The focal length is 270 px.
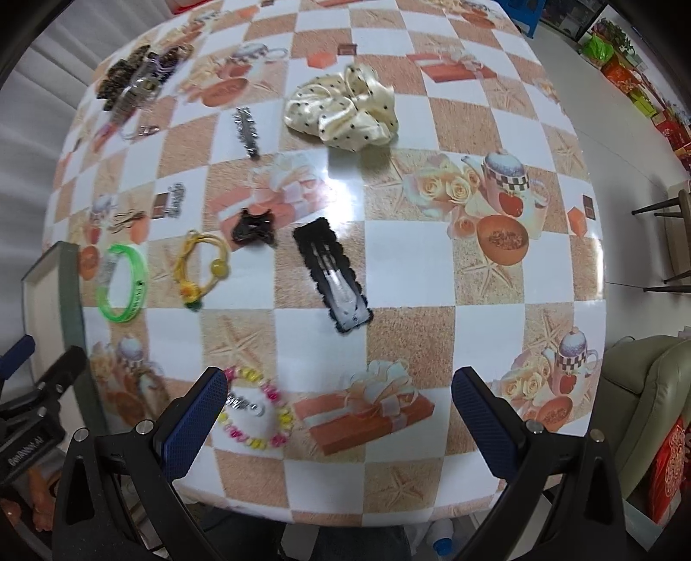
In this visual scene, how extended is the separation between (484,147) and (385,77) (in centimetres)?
11.5

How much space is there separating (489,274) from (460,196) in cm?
6.6

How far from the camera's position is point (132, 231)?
20.2 cm

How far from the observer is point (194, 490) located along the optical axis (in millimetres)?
193

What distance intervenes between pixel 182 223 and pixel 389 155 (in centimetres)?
18.4

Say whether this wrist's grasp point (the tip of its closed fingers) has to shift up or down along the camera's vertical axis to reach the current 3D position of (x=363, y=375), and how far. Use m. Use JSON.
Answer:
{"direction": "down", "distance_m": 0.023}

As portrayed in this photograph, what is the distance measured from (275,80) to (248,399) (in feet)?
0.97

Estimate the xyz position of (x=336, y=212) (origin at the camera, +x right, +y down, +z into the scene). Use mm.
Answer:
(-1, -61, 190)

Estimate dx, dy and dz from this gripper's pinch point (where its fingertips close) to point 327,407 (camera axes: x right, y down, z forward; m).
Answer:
(-0.009, 0.049, 0.058)

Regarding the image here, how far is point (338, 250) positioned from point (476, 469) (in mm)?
225

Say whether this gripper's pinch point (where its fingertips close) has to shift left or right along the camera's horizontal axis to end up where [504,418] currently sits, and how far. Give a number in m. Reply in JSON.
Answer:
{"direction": "right", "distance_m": 0.053}

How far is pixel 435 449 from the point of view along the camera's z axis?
0.18m

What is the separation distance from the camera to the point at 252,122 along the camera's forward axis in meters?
0.20

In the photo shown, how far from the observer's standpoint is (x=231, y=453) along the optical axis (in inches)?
7.48

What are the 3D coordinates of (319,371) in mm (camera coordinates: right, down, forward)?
(-14, 56, 189)

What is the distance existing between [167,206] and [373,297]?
0.662ft

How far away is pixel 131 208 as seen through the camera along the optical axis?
0.20m

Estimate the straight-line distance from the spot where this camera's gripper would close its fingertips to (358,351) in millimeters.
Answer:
60

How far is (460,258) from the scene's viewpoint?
0.605 feet

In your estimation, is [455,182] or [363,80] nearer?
[363,80]

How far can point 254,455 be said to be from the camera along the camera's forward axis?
18.8cm

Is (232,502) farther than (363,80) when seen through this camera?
Yes

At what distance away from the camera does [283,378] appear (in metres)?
0.19

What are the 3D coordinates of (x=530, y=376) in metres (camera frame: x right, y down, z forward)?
(0.167, 0.071, 0.177)
